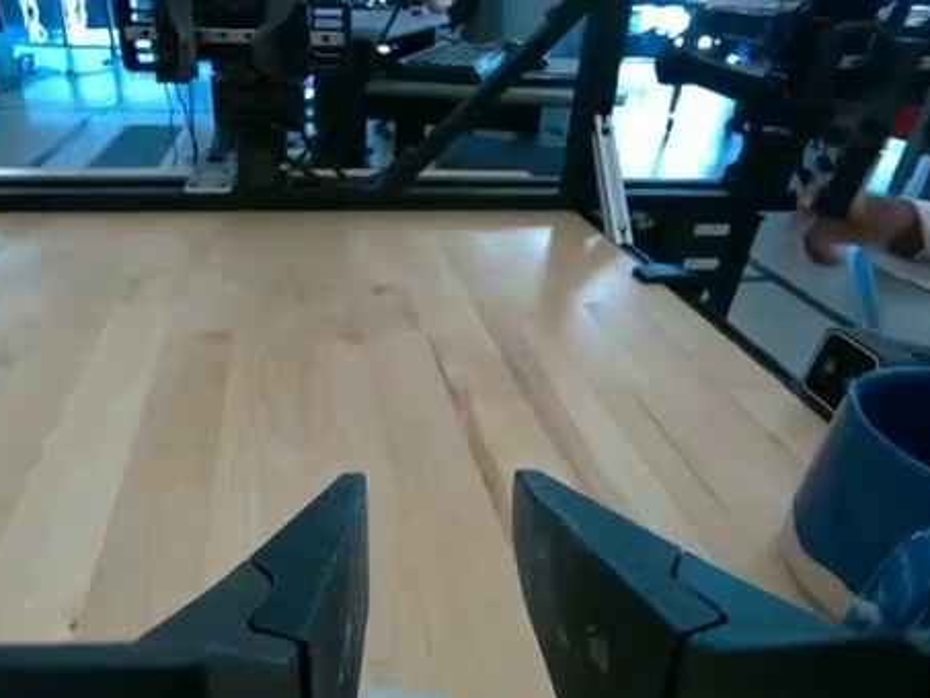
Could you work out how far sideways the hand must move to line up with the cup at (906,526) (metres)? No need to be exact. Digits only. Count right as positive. 0.18
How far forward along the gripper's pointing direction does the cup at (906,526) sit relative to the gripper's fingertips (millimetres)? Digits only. 109
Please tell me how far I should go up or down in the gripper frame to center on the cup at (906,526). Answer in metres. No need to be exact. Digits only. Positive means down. 0.08
